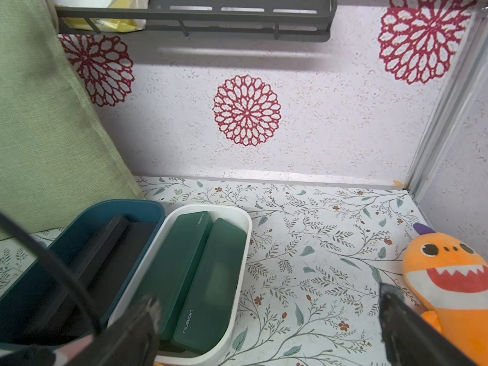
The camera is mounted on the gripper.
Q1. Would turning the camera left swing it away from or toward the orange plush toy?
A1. away from

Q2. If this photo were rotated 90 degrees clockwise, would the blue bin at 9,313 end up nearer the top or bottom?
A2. top

